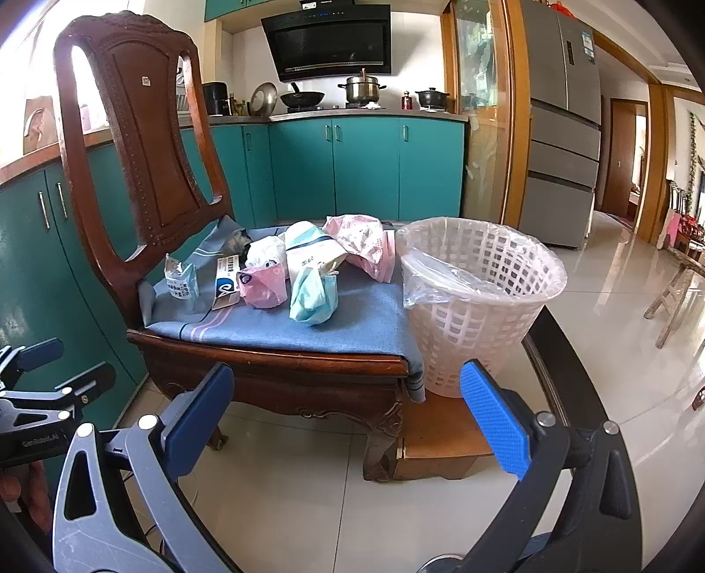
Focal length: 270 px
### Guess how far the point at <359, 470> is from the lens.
519 millimetres

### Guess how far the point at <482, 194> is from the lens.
1296 millimetres

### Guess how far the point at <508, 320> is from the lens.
303 millimetres

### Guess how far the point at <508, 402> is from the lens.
73 millimetres

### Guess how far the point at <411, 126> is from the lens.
1422 millimetres

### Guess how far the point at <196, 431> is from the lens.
70 millimetres

